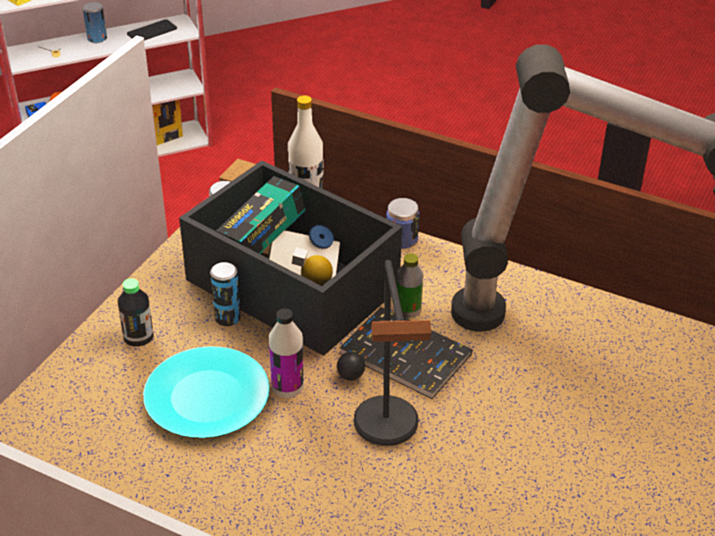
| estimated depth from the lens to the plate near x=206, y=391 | 234 cm |
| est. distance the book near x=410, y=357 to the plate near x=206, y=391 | 41 cm |
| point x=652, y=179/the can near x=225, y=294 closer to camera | The can near x=225, y=294 |
